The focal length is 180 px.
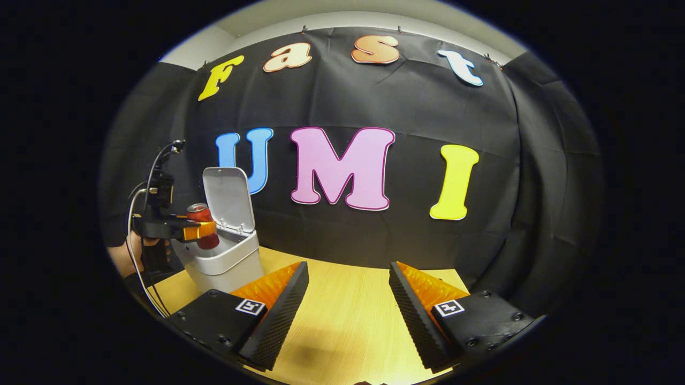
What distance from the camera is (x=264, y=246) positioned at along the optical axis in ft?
2.585

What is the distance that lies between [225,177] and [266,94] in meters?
0.466

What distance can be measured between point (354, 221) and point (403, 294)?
537mm

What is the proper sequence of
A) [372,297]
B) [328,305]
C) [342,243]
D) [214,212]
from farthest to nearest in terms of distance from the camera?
1. [342,243]
2. [372,297]
3. [328,305]
4. [214,212]

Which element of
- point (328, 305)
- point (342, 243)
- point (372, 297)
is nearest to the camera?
point (328, 305)

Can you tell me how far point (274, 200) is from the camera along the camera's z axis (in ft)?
2.150

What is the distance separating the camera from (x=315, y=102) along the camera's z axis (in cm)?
53.0

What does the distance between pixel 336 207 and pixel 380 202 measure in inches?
6.28

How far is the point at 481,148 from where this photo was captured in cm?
49.0

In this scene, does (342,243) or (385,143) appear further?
(342,243)

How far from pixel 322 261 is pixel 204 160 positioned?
82.6 cm

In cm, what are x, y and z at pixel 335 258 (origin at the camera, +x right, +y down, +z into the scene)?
(-4.8, 30.2, 72.2)

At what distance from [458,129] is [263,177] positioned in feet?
2.601

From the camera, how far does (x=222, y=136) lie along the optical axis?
57.0 cm

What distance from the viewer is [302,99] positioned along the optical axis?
532mm

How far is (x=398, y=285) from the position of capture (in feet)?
0.369

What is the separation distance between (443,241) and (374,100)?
2.251 feet

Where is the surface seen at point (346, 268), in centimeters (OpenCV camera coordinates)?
(0.0, 35.2, 70.5)

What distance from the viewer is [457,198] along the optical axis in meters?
0.552

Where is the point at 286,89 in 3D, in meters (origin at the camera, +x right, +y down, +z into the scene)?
(-0.243, -0.500, 0.524)

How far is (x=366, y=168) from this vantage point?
0.562 metres

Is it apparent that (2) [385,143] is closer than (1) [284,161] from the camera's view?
Yes

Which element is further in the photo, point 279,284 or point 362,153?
point 362,153
